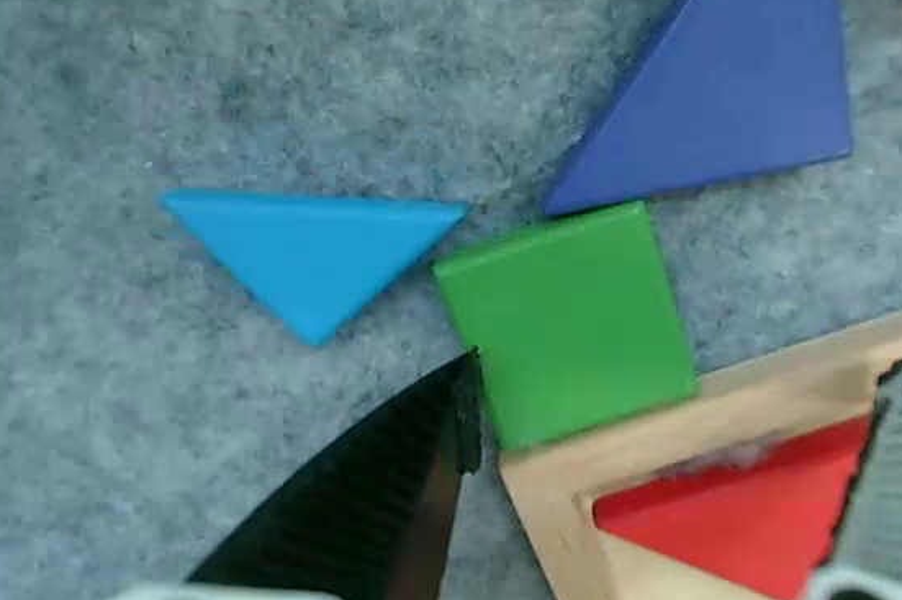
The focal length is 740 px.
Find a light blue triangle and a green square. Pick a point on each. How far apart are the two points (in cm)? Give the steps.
Light blue triangle: at (316, 252), depth ≈ 11.7 cm
Green square: at (560, 324), depth ≈ 12.2 cm
Difference in the image plane ≈ 4.1 cm
Depth difference = 12.2 - 11.7 = 0.5 cm
Straight-line distance = √(difference in the image plane² + depth difference²) = √(4.1² + 0.5²) = 4.1 cm
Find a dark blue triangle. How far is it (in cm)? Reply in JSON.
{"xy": [732, 71], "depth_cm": 11.0}
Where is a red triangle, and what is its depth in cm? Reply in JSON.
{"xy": [748, 520], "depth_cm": 13.1}
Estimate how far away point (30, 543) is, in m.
0.149
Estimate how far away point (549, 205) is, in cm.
11.6
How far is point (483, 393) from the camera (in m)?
0.127
